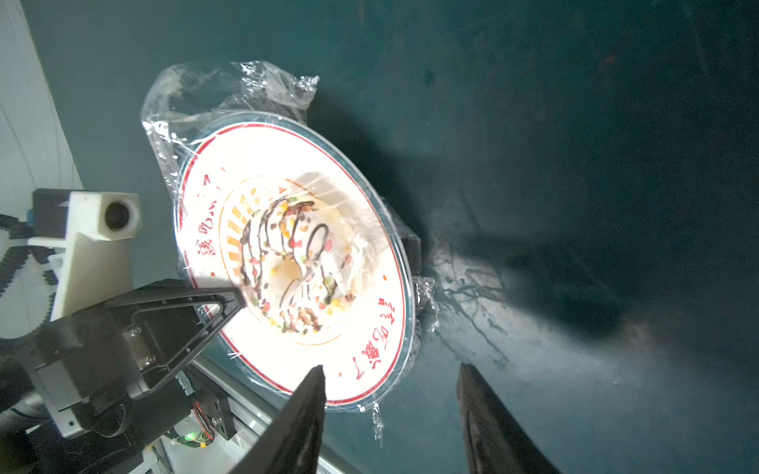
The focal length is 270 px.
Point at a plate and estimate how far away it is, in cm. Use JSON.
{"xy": [262, 168], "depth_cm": 14.4}
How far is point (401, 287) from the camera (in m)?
0.117
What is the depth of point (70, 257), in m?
0.158
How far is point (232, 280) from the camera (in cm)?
18.0
